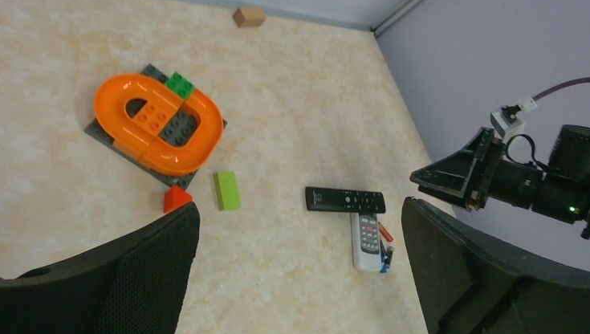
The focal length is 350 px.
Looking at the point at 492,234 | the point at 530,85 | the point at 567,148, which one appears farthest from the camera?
the point at 492,234

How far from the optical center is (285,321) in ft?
1.49

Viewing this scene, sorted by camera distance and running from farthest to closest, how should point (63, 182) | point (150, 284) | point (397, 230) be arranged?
point (397, 230)
point (63, 182)
point (150, 284)

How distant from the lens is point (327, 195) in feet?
1.83

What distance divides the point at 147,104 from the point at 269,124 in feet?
0.66

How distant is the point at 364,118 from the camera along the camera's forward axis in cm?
73.1

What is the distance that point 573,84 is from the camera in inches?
26.04

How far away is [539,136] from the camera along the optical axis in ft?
2.35

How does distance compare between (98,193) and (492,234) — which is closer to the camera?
(98,193)

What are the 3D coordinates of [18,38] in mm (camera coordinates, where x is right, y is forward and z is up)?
(-303, 383, 140)

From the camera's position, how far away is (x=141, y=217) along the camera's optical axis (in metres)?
0.40

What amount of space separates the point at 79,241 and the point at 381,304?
44.8cm

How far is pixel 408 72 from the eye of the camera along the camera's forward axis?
906 millimetres

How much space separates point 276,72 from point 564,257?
723 millimetres

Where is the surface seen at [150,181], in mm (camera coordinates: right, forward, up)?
(-171, 414, -17)

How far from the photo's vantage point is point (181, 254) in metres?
0.12

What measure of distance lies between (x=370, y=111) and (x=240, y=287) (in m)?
0.48

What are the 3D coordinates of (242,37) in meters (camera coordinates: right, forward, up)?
(-0.091, 0.595, 0.223)

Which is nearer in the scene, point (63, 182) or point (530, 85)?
point (63, 182)

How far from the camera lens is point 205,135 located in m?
0.45

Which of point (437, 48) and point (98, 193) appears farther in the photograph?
point (437, 48)

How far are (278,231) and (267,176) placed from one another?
8.4 centimetres

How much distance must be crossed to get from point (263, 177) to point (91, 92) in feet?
0.80
